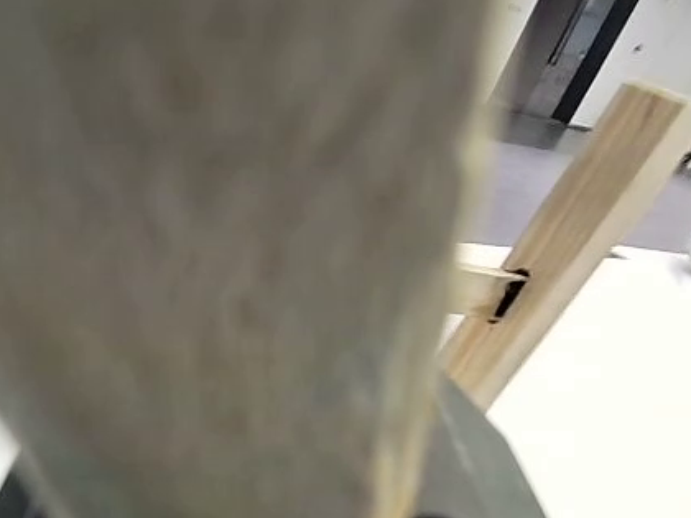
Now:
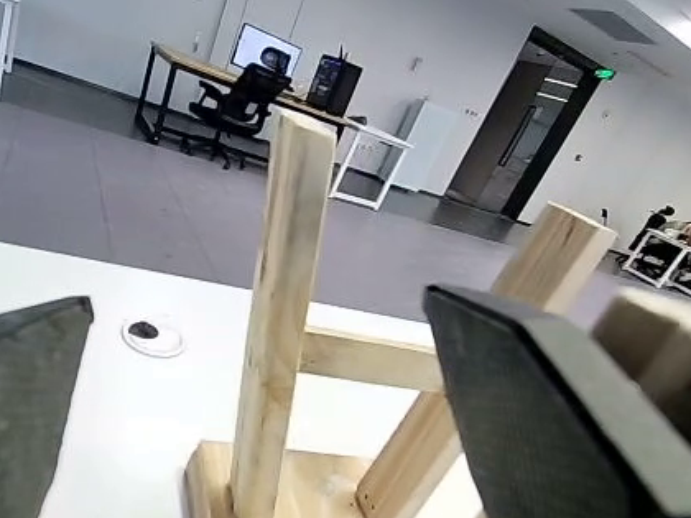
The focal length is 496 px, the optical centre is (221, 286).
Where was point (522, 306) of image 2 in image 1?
on the gripper
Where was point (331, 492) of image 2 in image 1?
hidden
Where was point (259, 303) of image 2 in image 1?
moved
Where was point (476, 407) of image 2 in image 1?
on the gripper
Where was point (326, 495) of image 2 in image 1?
hidden
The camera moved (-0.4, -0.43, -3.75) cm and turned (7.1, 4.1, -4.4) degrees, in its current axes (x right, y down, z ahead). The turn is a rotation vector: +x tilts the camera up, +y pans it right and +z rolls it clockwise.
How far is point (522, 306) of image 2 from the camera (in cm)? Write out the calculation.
In image 1: it moves with the camera, so can't triangulate
Depth by eye ~ 7.6 cm
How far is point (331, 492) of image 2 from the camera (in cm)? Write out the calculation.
In image 1: hidden, so can't triangulate
Depth by eye ~ 33.9 cm
